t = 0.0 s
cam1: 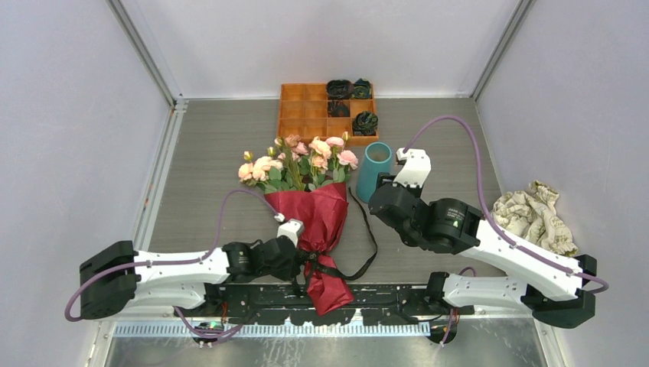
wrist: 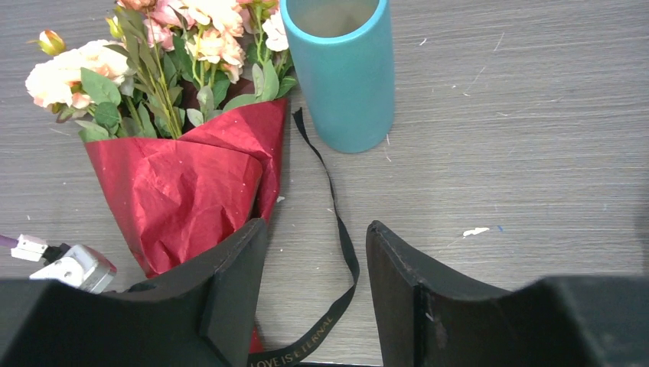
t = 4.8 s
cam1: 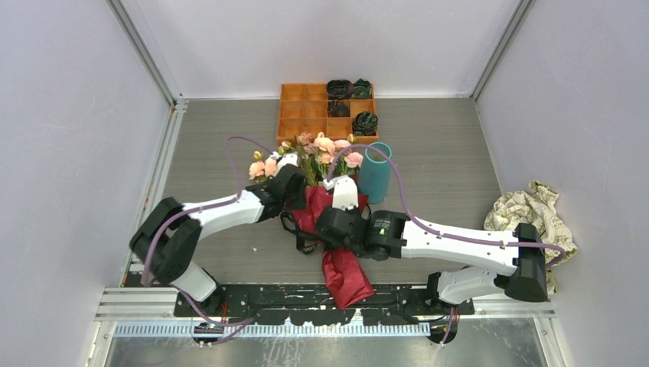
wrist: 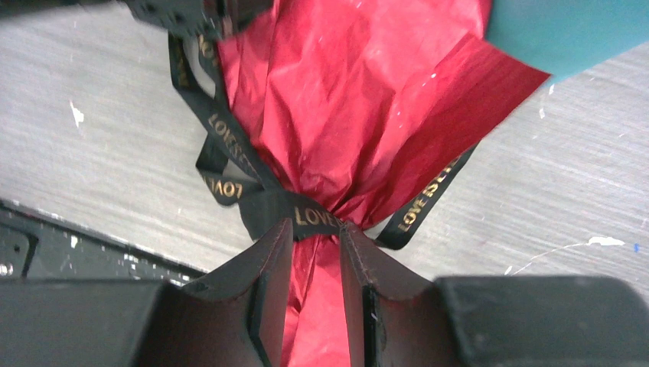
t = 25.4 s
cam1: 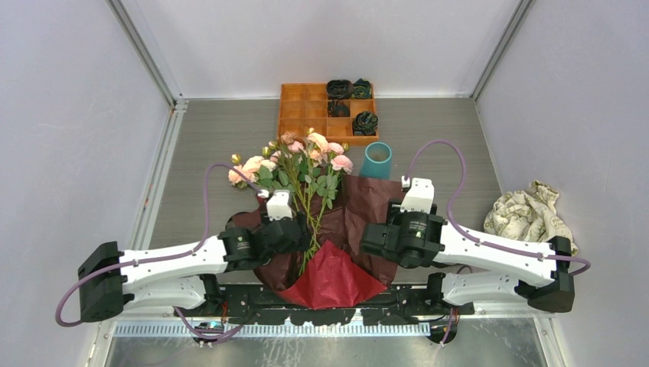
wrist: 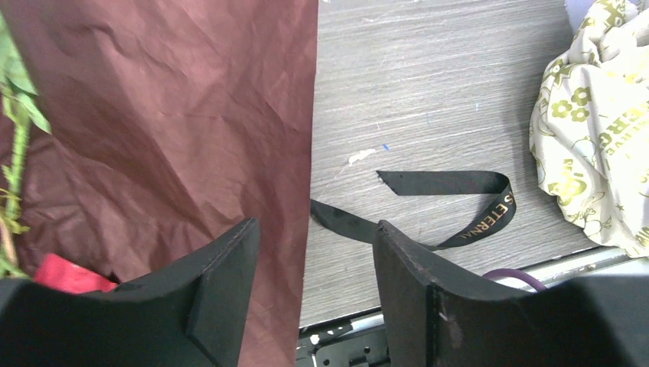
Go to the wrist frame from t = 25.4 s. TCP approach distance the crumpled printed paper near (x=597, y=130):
13.4 cm
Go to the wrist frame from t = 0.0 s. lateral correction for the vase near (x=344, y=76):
Right
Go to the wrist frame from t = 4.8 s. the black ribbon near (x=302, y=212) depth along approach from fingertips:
7.3 cm
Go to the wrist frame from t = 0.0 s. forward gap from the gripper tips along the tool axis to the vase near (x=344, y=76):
13.4 cm
